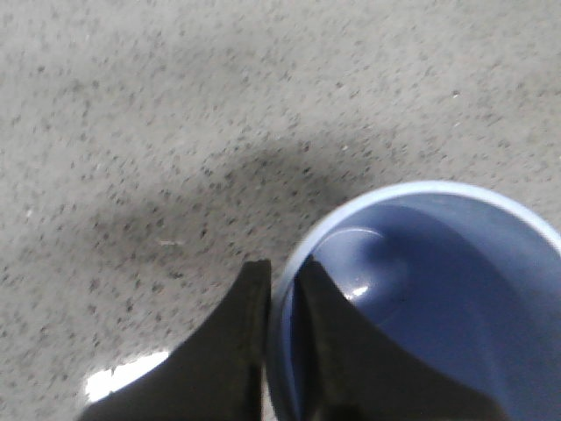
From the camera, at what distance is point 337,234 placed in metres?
0.18

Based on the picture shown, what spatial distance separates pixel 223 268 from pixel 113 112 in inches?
3.52

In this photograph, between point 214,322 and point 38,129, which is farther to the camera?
point 38,129

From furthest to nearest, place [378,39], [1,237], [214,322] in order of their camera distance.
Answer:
[378,39]
[1,237]
[214,322]

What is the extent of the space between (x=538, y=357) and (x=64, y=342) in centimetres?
18.2

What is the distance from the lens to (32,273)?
0.19m

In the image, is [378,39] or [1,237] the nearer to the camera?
[1,237]

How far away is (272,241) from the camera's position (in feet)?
0.68

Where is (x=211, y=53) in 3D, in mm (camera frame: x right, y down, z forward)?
(-34, -68, 212)

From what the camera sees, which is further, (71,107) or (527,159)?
(527,159)

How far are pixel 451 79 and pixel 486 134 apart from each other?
3.5cm

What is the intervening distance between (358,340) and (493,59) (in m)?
0.21

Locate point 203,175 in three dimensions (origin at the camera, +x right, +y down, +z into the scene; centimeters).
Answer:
(-3.7, -0.7, 20.6)

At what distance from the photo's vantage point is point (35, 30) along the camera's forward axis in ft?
0.65

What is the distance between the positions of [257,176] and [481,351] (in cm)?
11.9

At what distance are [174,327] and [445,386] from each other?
0.508ft

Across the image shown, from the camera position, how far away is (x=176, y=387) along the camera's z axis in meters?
0.06

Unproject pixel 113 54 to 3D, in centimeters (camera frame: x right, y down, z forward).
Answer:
(-7.9, -6.4, 20.4)

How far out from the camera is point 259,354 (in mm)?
84

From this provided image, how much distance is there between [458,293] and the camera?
0.523ft

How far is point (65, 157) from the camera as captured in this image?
0.20 m

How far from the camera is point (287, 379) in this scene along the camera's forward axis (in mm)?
107

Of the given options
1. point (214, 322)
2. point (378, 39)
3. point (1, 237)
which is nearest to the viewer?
point (214, 322)
